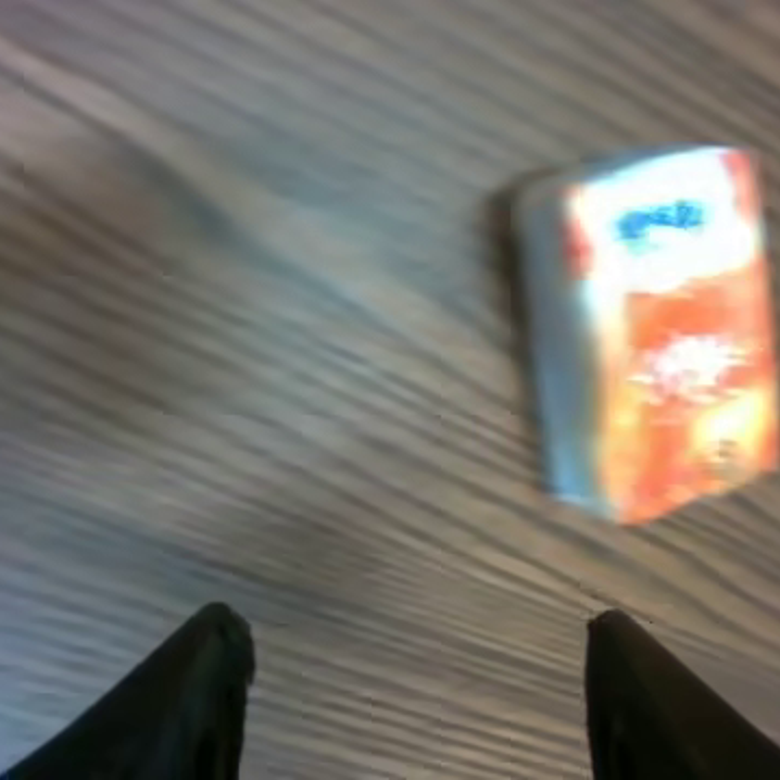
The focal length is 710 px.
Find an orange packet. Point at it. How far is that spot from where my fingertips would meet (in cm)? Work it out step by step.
Where the fingertips would meet: at (433, 645), depth ≈ 9.5 cm
Orange packet: at (646, 268), depth ≈ 14.7 cm
Ahead = object depth - fingertip depth = 14.7 - 9.5 = 5.2 cm
Right of the fingertips ≈ 4.4 cm
Down from the fingertips ≈ -5.9 cm
Straight-line distance = sqrt(ahead^2 + right^2 + down^2) = sqrt(5.2^2 + 4.4^2 + (-5.9)^2) = 9.0 cm
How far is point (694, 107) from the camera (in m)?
0.18
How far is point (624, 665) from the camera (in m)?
0.08
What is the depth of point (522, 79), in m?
0.16
